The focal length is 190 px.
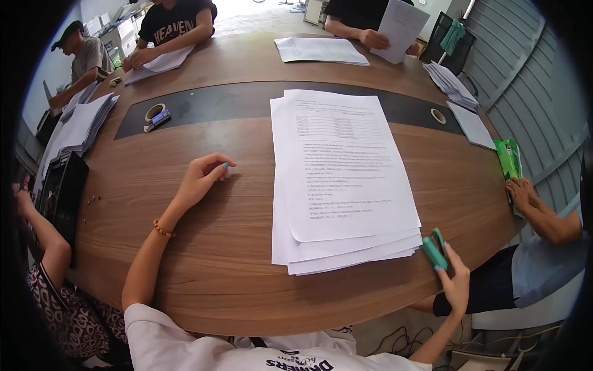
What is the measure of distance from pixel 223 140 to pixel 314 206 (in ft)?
0.78

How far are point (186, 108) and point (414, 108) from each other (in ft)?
2.22

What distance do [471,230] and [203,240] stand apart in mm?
579

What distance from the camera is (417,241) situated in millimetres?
255

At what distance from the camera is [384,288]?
27.6 cm

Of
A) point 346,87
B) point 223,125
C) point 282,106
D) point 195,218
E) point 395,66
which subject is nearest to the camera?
point 195,218

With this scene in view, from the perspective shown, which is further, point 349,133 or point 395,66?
point 395,66

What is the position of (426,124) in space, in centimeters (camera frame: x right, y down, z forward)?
(38.7, -20.0, 49.1)

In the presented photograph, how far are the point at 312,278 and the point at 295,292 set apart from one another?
0.116 ft

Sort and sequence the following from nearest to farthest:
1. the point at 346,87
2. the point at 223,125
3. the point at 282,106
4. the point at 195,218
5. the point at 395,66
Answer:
1. the point at 195,218
2. the point at 282,106
3. the point at 223,125
4. the point at 346,87
5. the point at 395,66

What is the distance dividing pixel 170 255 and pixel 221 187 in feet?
0.52

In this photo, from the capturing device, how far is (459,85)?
61.7 centimetres

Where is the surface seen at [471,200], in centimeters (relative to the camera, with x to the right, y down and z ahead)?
(44.7, 3.4, 36.5)

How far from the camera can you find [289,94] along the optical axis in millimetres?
352

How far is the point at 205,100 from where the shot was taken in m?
0.41

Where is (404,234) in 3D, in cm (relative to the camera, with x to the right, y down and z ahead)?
(15.3, 7.2, 25.8)

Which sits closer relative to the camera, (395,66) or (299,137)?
(299,137)

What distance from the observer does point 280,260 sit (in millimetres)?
227

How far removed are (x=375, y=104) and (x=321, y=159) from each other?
0.655 feet

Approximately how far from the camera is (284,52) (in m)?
0.53

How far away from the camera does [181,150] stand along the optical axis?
1.111 feet

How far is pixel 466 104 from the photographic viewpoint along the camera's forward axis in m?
0.60
